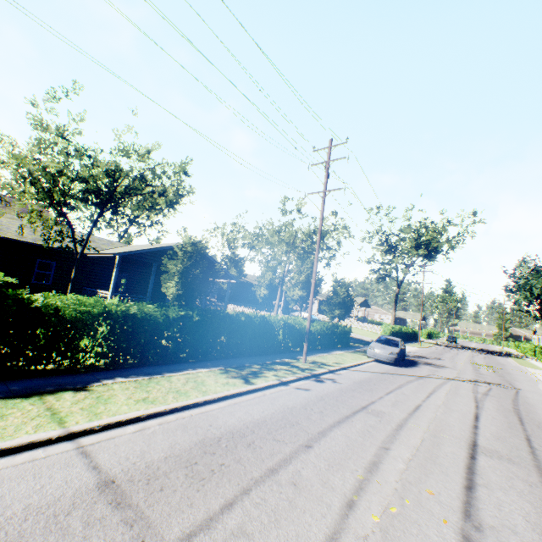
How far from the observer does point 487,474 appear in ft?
17.3

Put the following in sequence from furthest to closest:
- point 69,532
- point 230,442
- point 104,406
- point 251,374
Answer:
point 251,374
point 104,406
point 230,442
point 69,532

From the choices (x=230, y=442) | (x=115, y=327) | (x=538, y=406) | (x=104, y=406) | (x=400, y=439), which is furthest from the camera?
(x=538, y=406)

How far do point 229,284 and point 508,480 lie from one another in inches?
865

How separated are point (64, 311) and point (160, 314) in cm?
281

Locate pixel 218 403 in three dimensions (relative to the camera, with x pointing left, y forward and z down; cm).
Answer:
(135, 701, 343)

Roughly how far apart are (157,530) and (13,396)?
471 centimetres

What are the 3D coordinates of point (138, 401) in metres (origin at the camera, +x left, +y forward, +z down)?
(3.00, 6.14, 2.96)

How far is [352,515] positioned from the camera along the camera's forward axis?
12.1 ft

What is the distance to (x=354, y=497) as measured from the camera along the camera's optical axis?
13.3 feet

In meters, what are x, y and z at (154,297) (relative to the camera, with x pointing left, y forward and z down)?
(10.65, 24.78, 2.44)

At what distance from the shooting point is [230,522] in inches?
129

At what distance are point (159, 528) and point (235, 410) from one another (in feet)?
12.1

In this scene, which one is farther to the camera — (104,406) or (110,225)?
(110,225)

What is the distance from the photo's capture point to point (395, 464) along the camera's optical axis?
517 centimetres

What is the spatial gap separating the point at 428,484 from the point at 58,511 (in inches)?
215

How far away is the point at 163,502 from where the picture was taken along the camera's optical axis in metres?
3.46

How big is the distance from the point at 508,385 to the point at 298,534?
61.3 ft

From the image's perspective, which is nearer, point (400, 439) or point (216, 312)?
point (400, 439)

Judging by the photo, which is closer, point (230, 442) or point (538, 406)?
point (230, 442)

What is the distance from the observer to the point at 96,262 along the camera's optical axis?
21.0 m

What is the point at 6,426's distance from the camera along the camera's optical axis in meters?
4.46

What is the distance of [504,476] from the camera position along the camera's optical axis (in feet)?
17.4
